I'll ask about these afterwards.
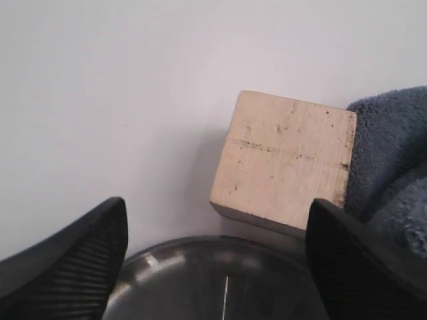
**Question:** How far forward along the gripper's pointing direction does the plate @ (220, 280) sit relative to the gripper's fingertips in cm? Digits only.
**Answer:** 9.7

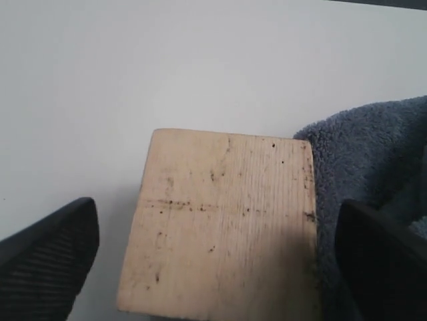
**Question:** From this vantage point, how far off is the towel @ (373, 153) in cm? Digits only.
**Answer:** 17.5

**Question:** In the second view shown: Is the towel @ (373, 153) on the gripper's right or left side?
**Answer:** right

